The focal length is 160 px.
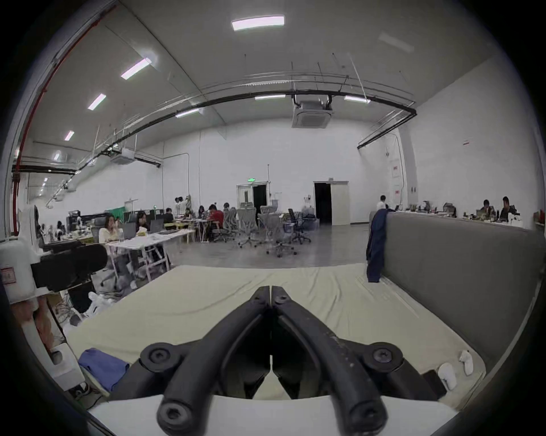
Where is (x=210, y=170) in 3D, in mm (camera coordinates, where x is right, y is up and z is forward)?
(-3125, 2405, 7485)

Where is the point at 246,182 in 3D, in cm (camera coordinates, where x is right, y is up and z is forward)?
(-126.4, 167.1, 741.7)

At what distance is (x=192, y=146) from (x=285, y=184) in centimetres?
542.9

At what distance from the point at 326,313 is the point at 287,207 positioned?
6.709 m

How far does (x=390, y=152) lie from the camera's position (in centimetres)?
642.1

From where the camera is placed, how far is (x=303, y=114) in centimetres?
340.8

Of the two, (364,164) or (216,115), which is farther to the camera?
(364,164)

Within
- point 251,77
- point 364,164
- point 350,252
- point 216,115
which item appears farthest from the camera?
point 364,164

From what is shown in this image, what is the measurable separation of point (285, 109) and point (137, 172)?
9675 millimetres

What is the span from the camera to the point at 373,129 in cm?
667.6

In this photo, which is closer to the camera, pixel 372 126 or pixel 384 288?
pixel 384 288

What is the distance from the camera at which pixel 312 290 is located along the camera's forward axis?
1020 millimetres

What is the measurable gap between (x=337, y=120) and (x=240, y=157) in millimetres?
5269

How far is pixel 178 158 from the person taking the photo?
7.556m

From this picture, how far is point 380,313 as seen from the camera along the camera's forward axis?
64.5 cm

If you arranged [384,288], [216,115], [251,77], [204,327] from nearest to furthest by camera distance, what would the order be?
[204,327] < [384,288] < [251,77] < [216,115]

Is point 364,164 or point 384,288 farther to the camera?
point 364,164

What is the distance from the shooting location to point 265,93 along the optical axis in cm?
308.1

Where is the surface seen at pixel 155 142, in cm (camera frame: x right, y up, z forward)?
(-711.0, 459.6, 733.9)

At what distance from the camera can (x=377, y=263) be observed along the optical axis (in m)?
1.056

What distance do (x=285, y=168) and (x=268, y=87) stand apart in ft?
12.075

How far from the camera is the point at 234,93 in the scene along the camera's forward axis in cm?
461.9

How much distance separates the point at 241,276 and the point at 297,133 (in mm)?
7459
